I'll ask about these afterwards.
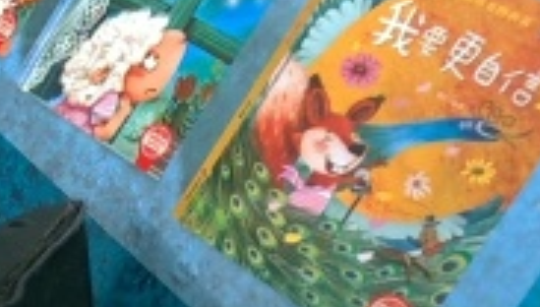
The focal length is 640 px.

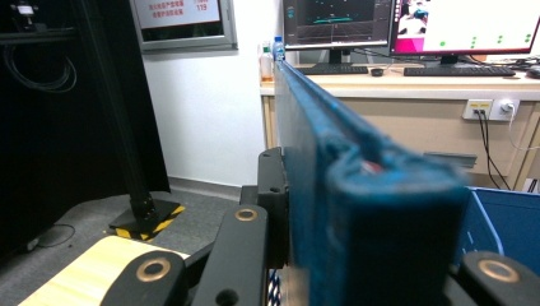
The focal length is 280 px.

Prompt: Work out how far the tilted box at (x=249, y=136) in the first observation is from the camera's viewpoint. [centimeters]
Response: 8.6 centimetres

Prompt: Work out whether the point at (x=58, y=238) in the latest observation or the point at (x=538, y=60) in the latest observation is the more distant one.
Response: the point at (x=58, y=238) in the latest observation

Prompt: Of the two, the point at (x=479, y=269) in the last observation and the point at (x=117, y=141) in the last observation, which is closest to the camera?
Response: the point at (x=479, y=269) in the last observation

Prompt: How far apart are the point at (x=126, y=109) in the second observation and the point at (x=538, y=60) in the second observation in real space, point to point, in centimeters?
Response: 205.7 centimetres

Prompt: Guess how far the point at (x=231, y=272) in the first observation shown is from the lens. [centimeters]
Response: 8.4 centimetres

